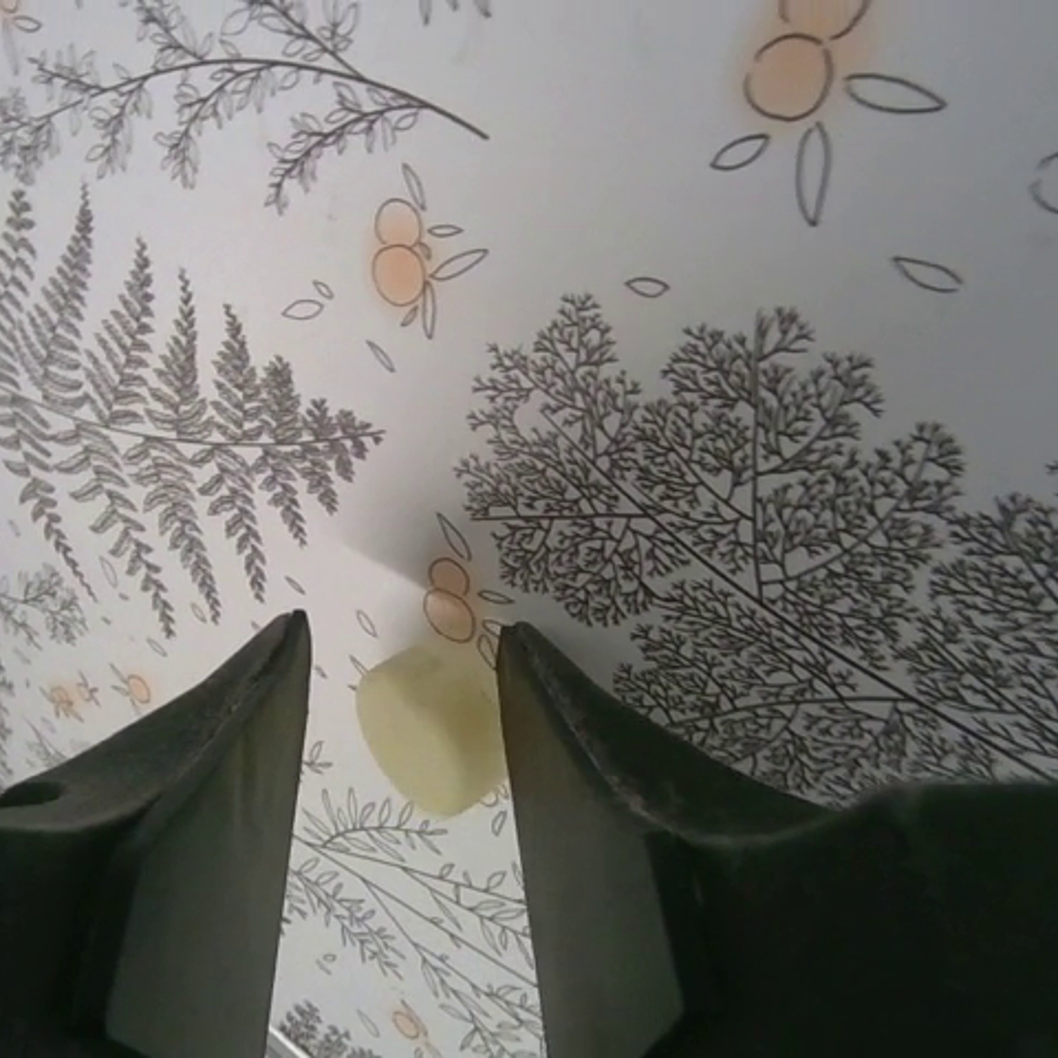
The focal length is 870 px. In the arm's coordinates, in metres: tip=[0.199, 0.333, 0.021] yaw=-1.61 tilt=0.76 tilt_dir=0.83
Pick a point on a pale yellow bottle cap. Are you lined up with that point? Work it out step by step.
Pale yellow bottle cap: at (433, 724)
Where the gripper would land if lowered vertically: (442, 611)
Error right in the picture ≈ 0.007 m
Error up in the picture ≈ -0.014 m
Picture right, in the arm's axes = (cos(yaw), sin(yaw)) = (cos(-1.61), sin(-1.61)) = (-0.039, -0.999)
Picture up, in the arm's axes = (-sin(yaw), cos(yaw)) = (0.999, -0.039)
Move = error right × picture right + error up × picture up = 0.007 × (-0.039, -0.999) + (-0.014) × (0.999, -0.039) = (-0.014, -0.006) m
Target = tip + move = (0.199, 0.333) + (-0.014, -0.006) = (0.185, 0.327) m
Distance to move = √((-0.014)² + (-0.006)²) = 0.015 m
Lined up (within 0.02 m)? 0.015 < 0.02, so yes
